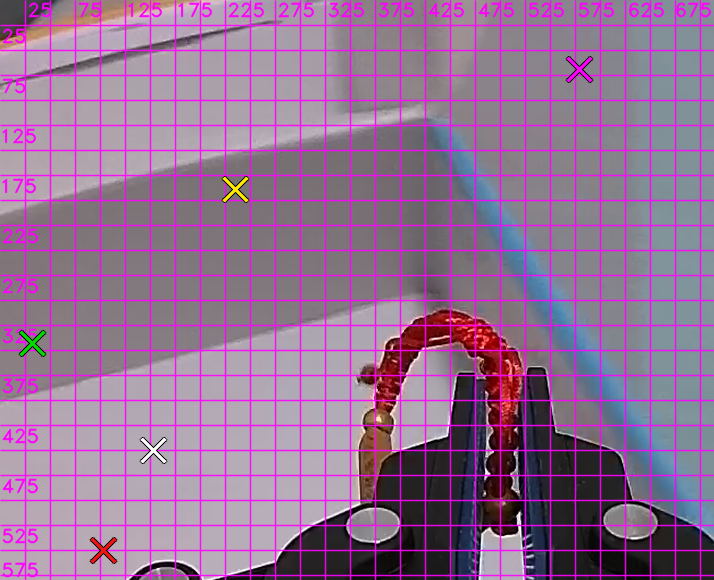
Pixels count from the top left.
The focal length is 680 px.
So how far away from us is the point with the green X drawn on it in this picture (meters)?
approx. 0.343 m
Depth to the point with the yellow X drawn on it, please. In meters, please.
approx. 0.314 m
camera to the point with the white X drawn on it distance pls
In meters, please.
approx. 0.337 m
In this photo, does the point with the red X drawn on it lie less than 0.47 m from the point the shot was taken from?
yes
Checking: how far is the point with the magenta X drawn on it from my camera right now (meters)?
approx. 0.565 m
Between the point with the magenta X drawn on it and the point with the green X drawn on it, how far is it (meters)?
approx. 0.499 m
